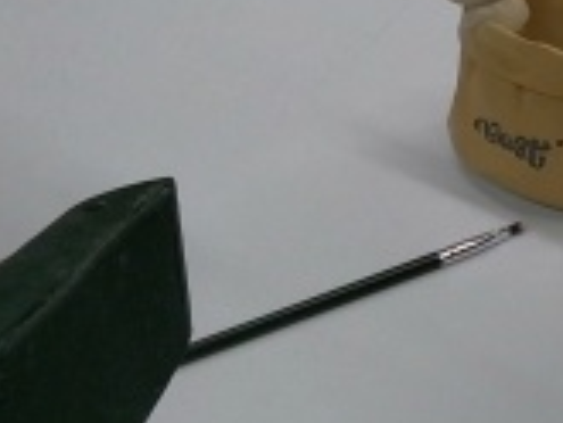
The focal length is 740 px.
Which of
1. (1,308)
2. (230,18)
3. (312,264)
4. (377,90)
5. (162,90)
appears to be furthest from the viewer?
(230,18)

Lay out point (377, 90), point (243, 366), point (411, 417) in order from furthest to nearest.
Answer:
point (377, 90) > point (243, 366) > point (411, 417)

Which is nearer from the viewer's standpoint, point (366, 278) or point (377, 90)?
point (366, 278)

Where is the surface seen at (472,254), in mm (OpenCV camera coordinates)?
(72, 16, 274)

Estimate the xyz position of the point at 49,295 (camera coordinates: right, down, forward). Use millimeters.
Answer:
(-20, 7, 73)

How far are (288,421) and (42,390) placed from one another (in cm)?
18.1

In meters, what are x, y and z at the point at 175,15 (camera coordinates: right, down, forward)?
(-0.059, -0.113, 0.443)

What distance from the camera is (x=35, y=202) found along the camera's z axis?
1.134 ft

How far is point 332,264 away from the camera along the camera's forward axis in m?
0.286

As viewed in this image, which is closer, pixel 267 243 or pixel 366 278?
pixel 366 278

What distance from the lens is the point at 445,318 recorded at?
0.257 metres

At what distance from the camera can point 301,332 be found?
0.266 meters

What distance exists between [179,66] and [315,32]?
0.241 ft

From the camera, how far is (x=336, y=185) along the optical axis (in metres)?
0.316

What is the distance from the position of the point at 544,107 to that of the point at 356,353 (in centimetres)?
10.6

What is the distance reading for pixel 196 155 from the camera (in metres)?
0.348

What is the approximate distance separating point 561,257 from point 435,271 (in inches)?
1.86

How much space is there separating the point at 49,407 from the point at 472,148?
23.7 cm

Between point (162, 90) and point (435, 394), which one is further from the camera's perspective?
point (162, 90)

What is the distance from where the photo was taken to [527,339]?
9.58 inches

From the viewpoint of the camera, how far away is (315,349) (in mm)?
261

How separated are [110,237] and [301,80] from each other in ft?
0.983

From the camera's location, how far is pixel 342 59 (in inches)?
14.95
